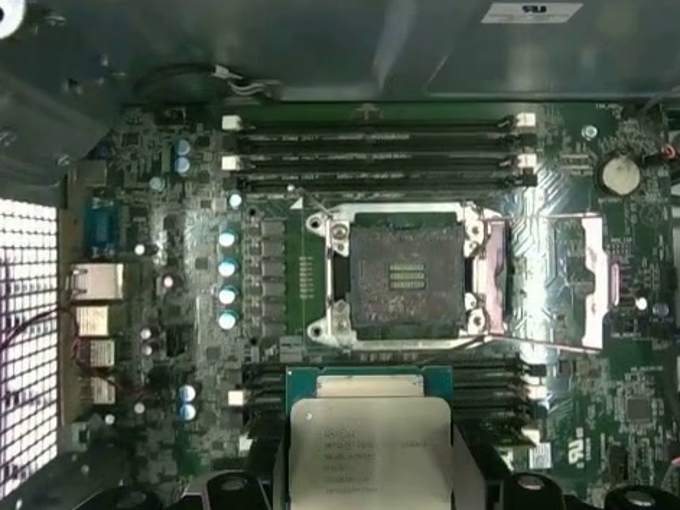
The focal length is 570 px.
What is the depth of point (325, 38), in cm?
20.0
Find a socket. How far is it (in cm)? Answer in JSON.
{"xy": [409, 276], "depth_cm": 29.5}
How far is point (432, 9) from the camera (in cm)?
17.4
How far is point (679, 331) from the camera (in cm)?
28.3
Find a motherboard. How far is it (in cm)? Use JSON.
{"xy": [166, 286], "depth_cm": 29.2}
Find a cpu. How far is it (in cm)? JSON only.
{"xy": [370, 476], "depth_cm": 14.6}
